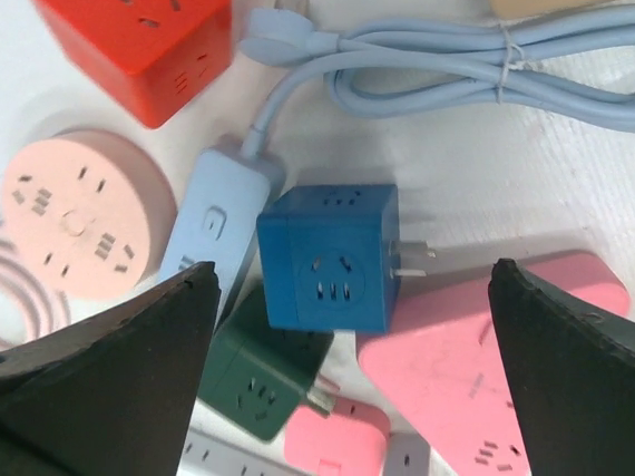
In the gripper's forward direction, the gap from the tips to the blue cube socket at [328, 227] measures 5.3 cm.
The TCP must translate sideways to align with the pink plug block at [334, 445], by 1.2 cm to the left.
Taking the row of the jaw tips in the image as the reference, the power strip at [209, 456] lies below it.
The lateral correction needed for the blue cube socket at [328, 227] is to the left.
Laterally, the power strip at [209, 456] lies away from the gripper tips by 10.1 cm to the left.
